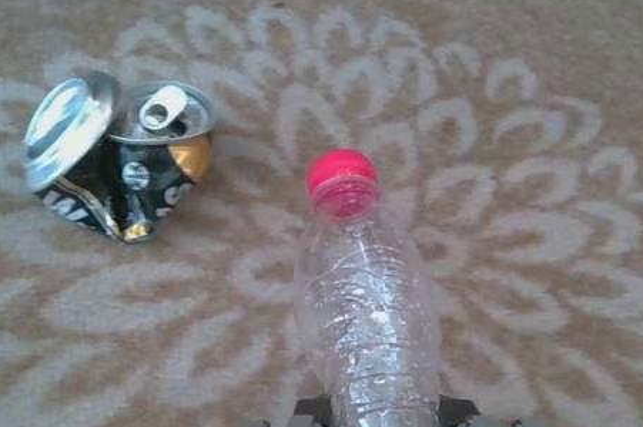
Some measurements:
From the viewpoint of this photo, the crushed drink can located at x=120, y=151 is 0.25 m away.
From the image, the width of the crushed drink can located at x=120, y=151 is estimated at 0.09 m.
